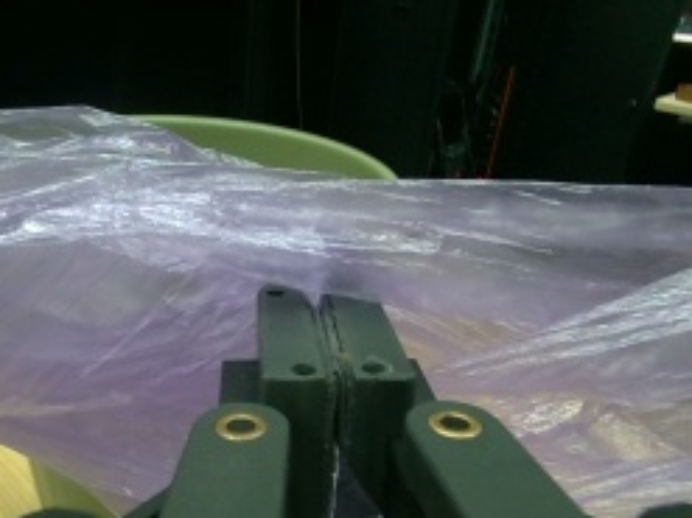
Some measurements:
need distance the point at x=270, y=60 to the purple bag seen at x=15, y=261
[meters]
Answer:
1.590 m
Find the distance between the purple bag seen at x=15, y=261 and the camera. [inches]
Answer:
4.5 in
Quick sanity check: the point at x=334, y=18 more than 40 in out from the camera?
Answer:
yes
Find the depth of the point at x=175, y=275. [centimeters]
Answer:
11.6 cm
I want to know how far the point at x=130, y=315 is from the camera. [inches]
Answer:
4.6 in
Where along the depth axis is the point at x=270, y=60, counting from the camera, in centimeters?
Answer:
161.0 cm
